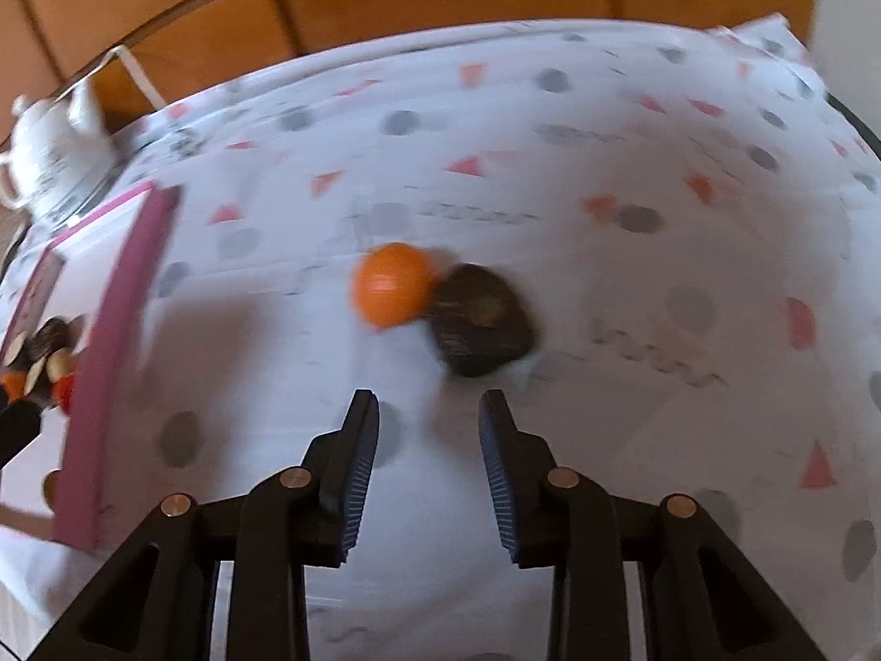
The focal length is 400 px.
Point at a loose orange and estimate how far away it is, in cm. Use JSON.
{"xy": [389, 292], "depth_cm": 17.3}
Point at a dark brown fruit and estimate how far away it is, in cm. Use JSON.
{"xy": [481, 321], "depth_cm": 16.4}
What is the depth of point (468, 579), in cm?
11.9
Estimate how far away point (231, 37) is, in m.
0.377
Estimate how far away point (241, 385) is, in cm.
18.6
